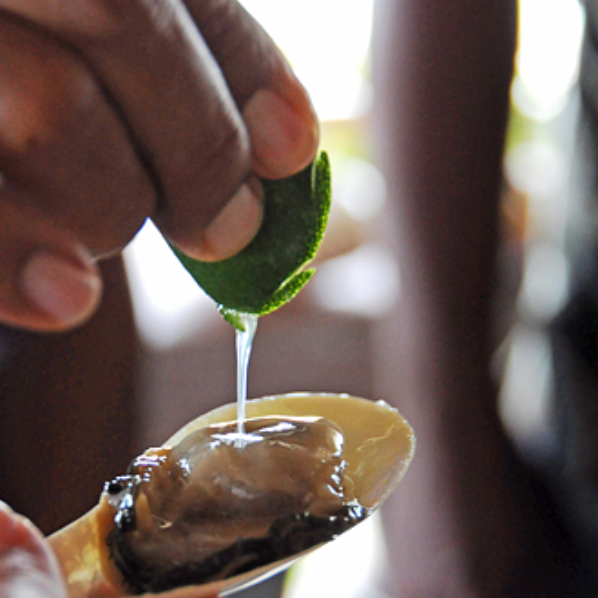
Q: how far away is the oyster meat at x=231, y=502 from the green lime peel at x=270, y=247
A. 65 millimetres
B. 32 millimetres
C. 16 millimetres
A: A
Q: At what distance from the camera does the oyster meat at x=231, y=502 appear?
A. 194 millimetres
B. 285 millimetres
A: B
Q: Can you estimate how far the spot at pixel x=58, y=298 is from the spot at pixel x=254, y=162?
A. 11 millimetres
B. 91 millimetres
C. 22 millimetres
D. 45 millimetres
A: D
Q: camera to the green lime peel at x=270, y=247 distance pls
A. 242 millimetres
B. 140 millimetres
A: A
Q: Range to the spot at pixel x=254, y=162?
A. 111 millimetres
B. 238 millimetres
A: B
